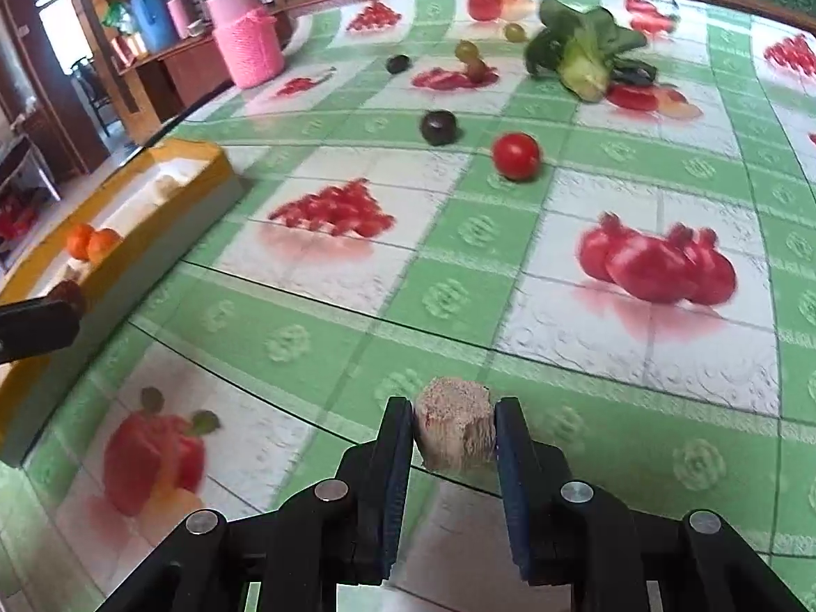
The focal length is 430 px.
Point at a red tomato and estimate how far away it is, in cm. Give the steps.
Location: (514, 153)
Endpoints: (491, 157), (541, 157)
Span in the image = 541 - 491 = 50 px
Physical span ≈ 3.0 cm
Depth = focal length * physical span / span in the image = 430 * 3.0 / 50 = 25.8 cm
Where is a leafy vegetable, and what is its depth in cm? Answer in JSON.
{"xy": [581, 46], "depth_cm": 30.4}
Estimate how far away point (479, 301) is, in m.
0.20
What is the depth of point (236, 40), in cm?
42.6
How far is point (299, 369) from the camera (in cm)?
19.2
